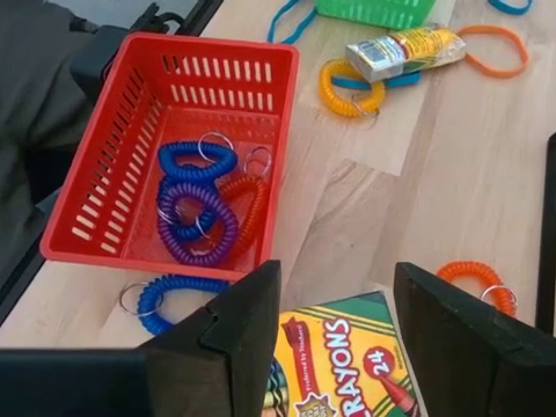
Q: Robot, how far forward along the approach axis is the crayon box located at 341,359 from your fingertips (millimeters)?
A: 58 millimeters
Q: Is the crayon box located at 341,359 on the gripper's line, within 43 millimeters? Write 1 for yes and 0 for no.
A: 0
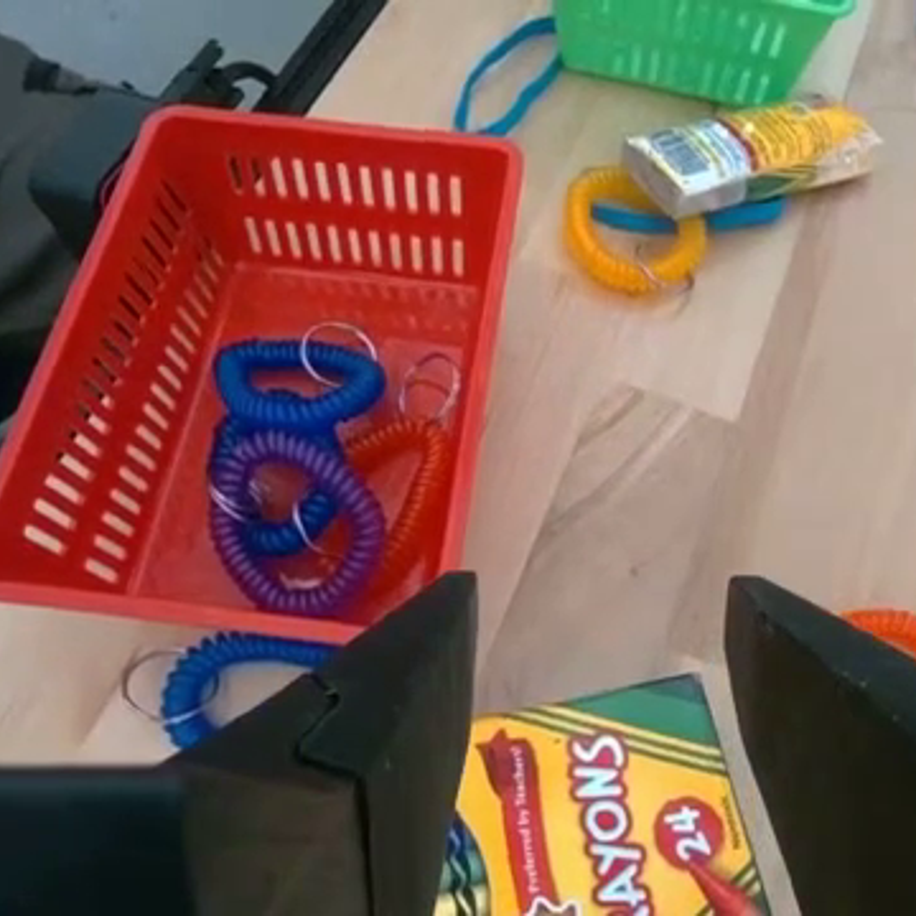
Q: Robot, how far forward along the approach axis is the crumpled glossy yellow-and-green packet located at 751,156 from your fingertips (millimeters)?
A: 207 millimeters
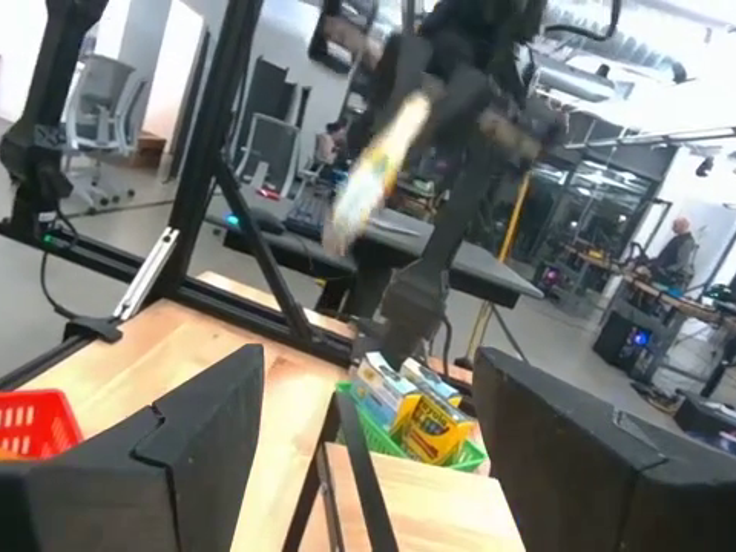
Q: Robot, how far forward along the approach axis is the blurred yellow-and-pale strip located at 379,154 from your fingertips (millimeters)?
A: 189 millimeters
